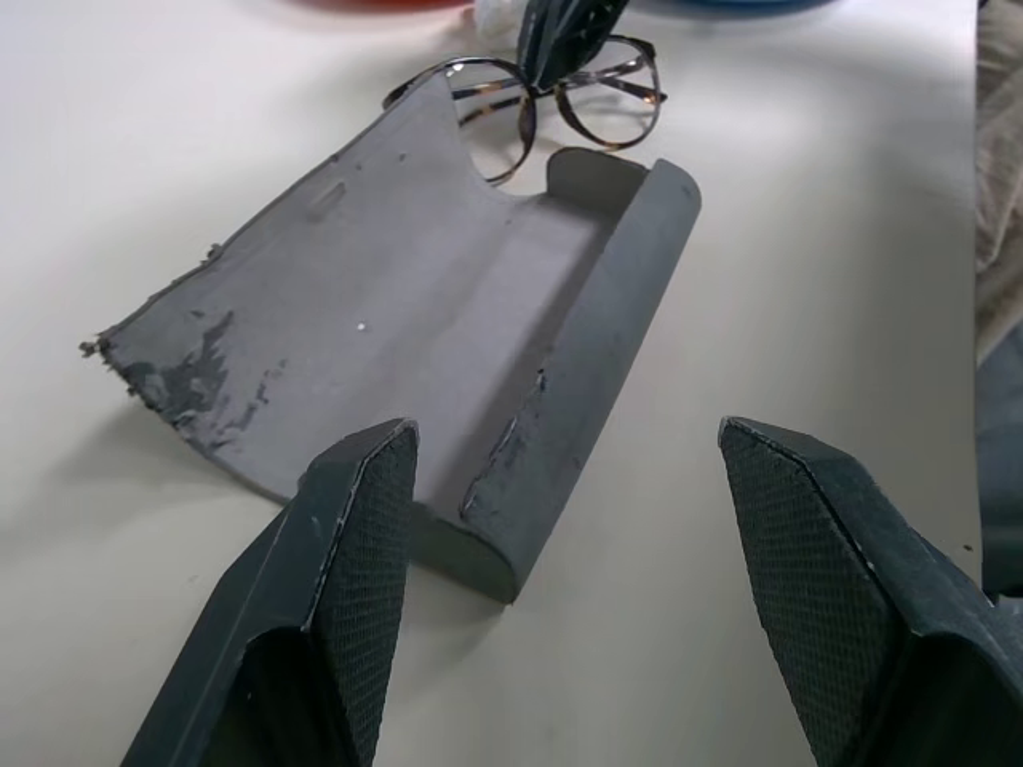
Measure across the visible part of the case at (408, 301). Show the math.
Actual size ≈ 11.0 cm
Opposite edges: (242, 227), (616, 395)
Size in the image = √((616 - 242)² + (395 - 227)²) = 410 px
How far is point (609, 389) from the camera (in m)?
0.164
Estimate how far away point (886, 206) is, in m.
0.239
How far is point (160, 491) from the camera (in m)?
0.166
